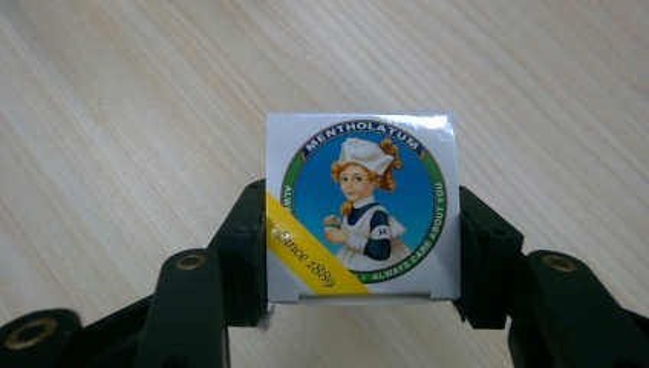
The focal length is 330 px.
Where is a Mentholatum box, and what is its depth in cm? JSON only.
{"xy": [363, 193], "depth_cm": 8.1}
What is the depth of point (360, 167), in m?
0.08
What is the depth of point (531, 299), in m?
0.06
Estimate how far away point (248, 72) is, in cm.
20.2
